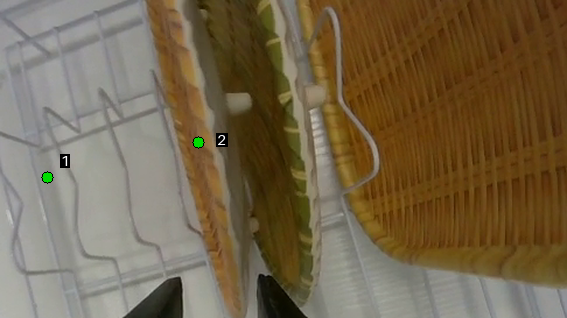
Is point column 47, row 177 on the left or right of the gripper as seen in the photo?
Left.
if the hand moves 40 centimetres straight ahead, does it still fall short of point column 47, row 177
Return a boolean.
False
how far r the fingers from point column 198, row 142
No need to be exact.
Approx. 5 centimetres.
